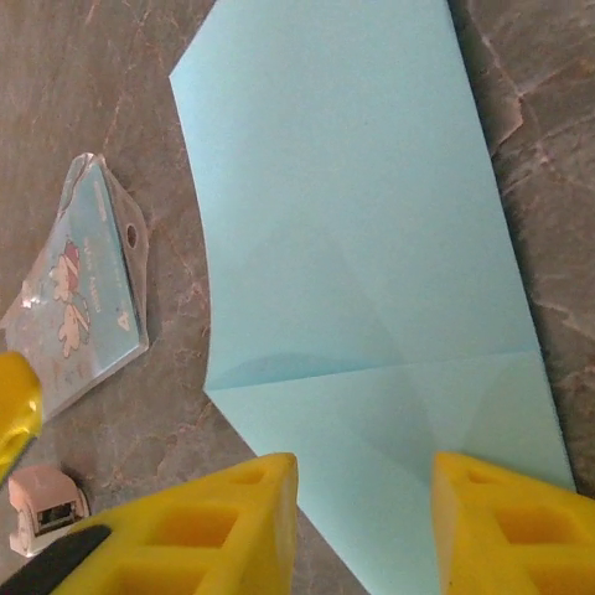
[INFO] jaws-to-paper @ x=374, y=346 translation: Right by 2mm, then up by 17mm, then forward by 20mm.
